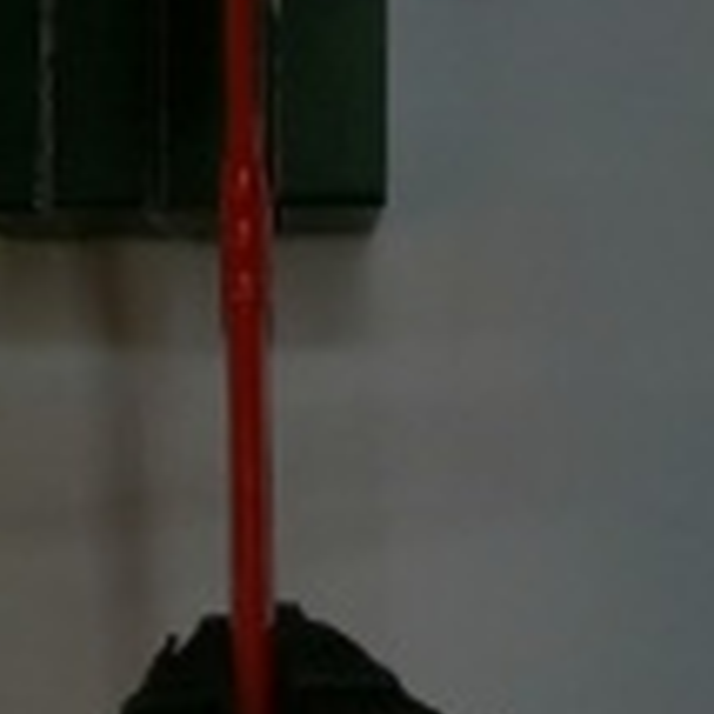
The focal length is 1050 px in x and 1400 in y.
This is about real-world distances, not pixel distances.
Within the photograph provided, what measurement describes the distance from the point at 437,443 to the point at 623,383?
0.04 meters

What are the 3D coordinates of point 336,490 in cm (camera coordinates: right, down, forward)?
(-0.5, 2.2, 22.8)

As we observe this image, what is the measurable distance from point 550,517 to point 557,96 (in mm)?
65

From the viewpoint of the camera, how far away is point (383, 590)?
0.746 feet

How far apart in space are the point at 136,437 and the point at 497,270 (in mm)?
82

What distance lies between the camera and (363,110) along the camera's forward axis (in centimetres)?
19.6

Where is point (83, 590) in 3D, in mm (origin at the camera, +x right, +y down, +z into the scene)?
(-61, 39, 226)

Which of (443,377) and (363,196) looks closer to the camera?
(363,196)

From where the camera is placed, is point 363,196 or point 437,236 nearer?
point 363,196

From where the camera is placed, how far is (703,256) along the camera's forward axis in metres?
0.23

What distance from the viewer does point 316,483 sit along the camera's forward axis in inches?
8.97

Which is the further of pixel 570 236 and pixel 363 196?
pixel 570 236

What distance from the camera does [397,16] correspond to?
229 millimetres

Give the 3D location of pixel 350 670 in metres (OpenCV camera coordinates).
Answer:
(-0.001, 0.025, 0.112)

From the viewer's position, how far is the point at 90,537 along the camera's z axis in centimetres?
22.7

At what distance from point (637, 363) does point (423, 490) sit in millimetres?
48

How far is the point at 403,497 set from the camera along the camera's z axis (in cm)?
22.8

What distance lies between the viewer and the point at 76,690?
0.740ft

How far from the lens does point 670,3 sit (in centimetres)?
23.0

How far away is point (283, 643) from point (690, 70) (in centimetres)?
15.0

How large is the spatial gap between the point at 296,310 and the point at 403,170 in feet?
0.10
